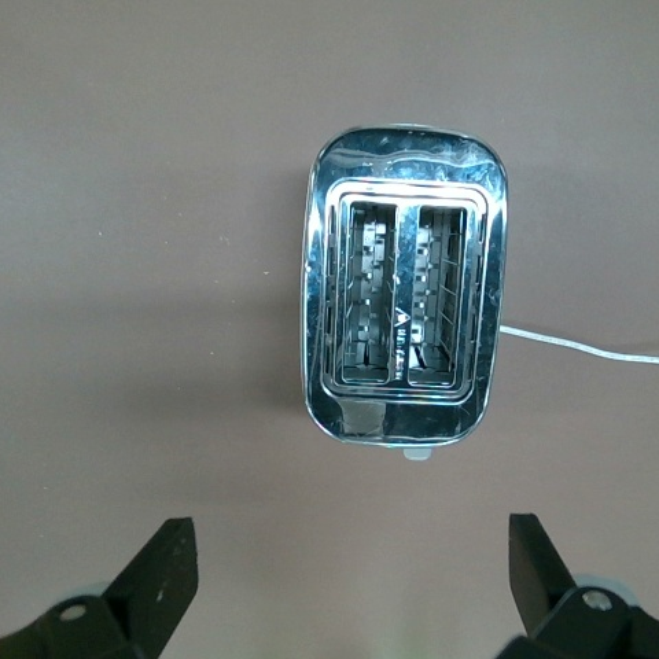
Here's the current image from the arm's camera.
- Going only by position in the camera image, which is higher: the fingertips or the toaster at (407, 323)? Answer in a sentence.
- The toaster at (407, 323) is higher in the camera image.
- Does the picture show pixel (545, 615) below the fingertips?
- Yes.
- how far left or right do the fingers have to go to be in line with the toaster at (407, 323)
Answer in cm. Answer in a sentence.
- The lateral move that lines the hand up with the toaster at (407, 323) is 2.8 cm right.
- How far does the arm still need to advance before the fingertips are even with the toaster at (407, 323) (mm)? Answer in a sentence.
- Along the gripper's pointing direction, the toaster at (407, 323) lies ahead of the fingertips by 256 mm.
